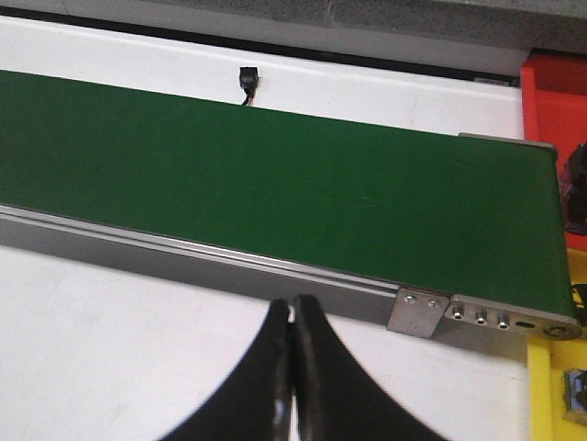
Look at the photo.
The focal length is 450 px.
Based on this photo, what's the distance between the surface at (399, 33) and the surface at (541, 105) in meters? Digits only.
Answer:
0.172
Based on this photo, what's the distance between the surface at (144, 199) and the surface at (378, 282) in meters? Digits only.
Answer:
0.185
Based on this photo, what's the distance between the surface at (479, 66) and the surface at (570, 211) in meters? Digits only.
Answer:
0.216
